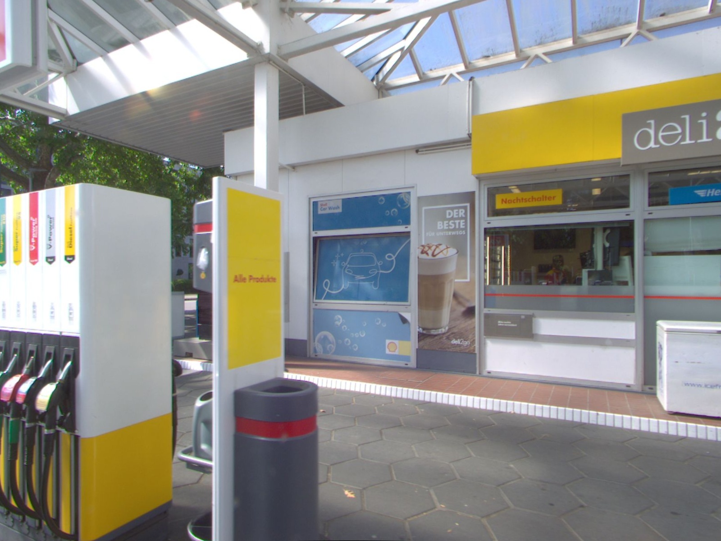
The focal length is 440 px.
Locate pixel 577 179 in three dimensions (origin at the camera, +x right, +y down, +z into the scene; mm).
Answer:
(2881, -1170, 5992)

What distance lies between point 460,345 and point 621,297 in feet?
7.13

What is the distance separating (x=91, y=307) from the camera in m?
2.12

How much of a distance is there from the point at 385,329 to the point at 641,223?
3794mm

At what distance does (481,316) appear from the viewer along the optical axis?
6551 millimetres

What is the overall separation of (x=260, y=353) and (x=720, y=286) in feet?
20.6

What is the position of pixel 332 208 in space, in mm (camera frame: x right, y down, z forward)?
(-498, -1049, 7740)

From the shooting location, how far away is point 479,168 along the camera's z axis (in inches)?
248

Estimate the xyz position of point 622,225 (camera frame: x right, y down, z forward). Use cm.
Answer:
(337, -56, 581)

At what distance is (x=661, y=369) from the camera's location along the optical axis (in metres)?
5.46

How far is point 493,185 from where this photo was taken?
6497mm

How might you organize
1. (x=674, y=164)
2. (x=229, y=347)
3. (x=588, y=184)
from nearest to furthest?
(x=674, y=164) < (x=588, y=184) < (x=229, y=347)

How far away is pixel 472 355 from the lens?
21.5 feet

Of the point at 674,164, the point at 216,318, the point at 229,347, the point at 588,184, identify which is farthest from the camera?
the point at 216,318

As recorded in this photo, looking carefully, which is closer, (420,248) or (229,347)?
(420,248)

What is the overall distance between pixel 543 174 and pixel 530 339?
7.22 feet

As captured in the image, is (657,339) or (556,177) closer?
(657,339)

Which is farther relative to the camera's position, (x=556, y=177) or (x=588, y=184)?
(x=588, y=184)

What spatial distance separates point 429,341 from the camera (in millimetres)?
6856

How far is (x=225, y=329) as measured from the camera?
8.03 metres

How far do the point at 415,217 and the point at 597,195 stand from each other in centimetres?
343

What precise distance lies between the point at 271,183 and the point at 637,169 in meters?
5.19

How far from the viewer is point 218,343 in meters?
7.70
